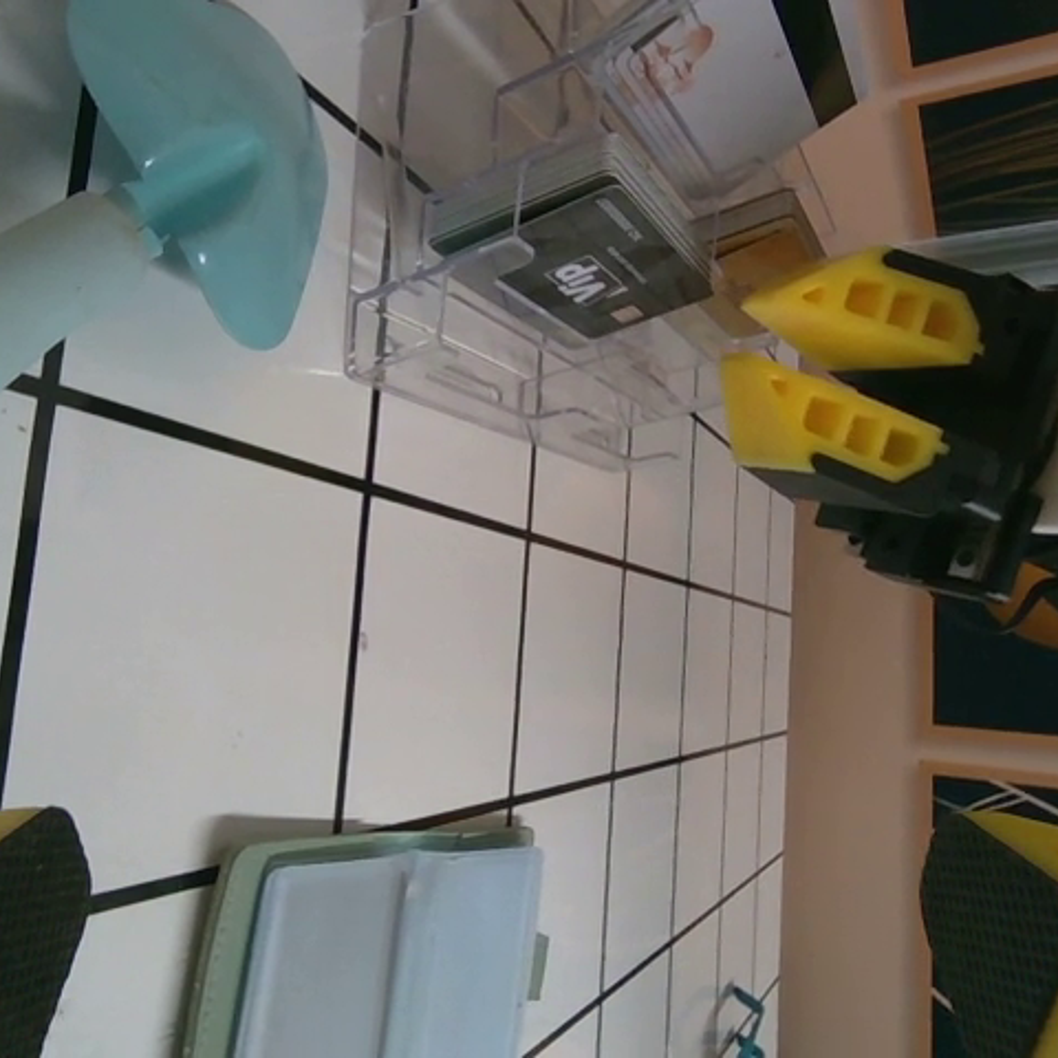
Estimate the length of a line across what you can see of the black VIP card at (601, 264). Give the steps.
Physical size ≈ 4.5 cm
Edge pixels: (525, 297), (669, 236)
Size in the image = √((669 - 525)² + (297 - 236)²) = 156 px
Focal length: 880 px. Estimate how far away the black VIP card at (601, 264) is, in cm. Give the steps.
Depth = focal length · physical size / size in the image = 880 · 4.5 / 156 = 25.4 cm
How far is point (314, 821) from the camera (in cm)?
23.3
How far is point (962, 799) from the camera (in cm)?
72.9
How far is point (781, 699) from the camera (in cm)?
72.4
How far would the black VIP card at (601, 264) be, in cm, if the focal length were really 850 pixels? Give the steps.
Depth = focal length · physical size / size in the image = 850 · 4.5 / 156 = 24.5 cm
